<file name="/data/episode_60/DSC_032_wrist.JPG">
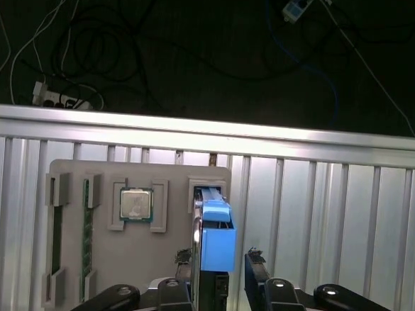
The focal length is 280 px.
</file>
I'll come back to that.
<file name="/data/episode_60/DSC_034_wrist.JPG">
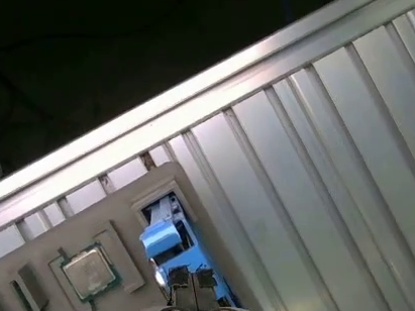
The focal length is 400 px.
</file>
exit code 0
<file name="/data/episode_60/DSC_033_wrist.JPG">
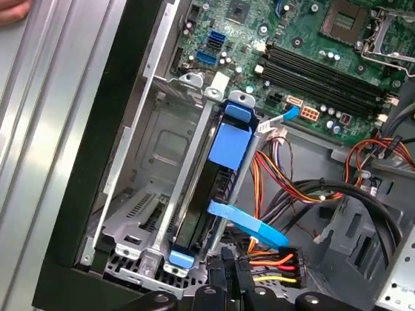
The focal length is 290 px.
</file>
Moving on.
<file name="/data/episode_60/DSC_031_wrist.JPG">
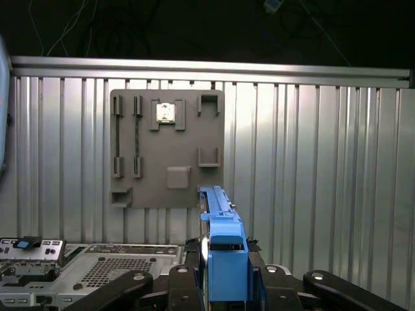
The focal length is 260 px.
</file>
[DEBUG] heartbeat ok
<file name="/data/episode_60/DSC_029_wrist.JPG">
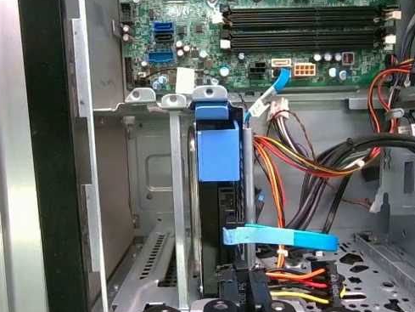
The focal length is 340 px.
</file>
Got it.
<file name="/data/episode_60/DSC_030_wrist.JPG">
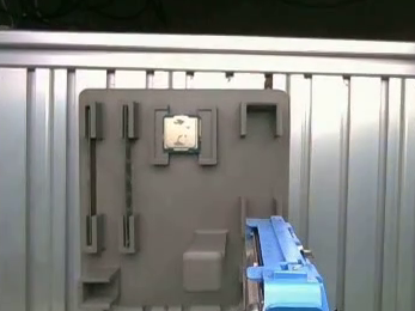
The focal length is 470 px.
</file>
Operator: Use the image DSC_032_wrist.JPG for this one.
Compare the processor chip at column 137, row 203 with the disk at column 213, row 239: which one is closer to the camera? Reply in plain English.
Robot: From the camera's viewpoint, the closer of the processor chip at column 137, row 203 and the disk at column 213, row 239 is the disk.
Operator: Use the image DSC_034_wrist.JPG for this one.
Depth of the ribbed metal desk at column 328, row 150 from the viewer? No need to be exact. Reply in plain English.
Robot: Relative to the camera, the ribbed metal desk at column 328, row 150 sits at a depth of 35 cm.
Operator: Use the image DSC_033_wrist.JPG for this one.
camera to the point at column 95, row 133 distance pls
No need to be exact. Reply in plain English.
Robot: The z-distance from the camera to the point at column 95, row 133 is 18 cm.
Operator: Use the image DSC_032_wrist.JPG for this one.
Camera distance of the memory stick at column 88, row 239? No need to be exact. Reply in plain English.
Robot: Looking through the camera, the memory stick at column 88, row 239 is about 31 cm away.
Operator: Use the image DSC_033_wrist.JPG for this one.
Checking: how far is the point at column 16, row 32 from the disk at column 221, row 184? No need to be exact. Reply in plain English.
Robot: A straight line from the point at column 16, row 32 to the disk at column 221, row 184 would be 33 cm long.
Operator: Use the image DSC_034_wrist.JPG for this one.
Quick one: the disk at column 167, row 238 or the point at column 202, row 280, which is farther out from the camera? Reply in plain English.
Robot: Of the point at column 202, row 280 and the disk at column 167, row 238, the one sitting further away is the disk at column 167, row 238.
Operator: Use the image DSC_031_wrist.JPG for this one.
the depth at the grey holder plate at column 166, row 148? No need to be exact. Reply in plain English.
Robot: The picture puts the grey holder plate at column 166, row 148 at a depth of 47 cm.
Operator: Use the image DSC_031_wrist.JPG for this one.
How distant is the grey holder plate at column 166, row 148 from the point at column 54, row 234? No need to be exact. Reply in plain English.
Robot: The 3D distance between the point at column 54, row 234 and the grey holder plate at column 166, row 148 comes to 27 cm.
